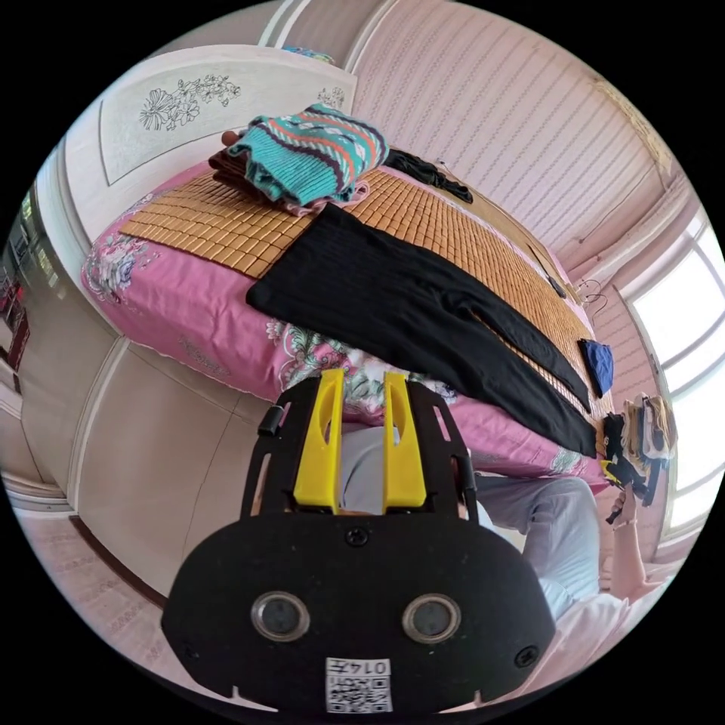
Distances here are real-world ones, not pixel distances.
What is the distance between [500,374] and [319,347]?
0.385 meters

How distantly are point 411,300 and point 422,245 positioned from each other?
0.901ft

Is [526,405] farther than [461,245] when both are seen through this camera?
No

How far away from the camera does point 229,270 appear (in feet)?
1.045

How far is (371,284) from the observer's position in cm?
38.3

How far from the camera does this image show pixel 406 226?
0.558 metres

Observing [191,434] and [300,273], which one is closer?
[300,273]

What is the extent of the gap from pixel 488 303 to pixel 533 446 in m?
0.385

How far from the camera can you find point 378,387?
1.101 ft

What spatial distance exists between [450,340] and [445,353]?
0.043 m

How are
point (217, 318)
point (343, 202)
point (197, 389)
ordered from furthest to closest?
point (197, 389), point (343, 202), point (217, 318)

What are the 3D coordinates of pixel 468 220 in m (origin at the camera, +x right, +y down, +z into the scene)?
(0.523, -0.747, 0.836)

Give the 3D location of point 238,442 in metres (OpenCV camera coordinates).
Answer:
(-0.515, 0.298, 0.747)

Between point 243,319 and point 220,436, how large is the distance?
0.682 metres

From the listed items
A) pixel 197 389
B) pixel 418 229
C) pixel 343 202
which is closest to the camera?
pixel 343 202

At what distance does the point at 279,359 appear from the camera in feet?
1.030

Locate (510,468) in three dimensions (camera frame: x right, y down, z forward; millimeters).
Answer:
(412, 282, 478)

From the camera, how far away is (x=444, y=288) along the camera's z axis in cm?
44.4

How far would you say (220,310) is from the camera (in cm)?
29.4

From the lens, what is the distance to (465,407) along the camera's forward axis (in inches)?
14.44

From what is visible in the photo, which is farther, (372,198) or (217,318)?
(372,198)

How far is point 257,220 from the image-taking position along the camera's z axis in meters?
0.386

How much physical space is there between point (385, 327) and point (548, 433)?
0.510 m
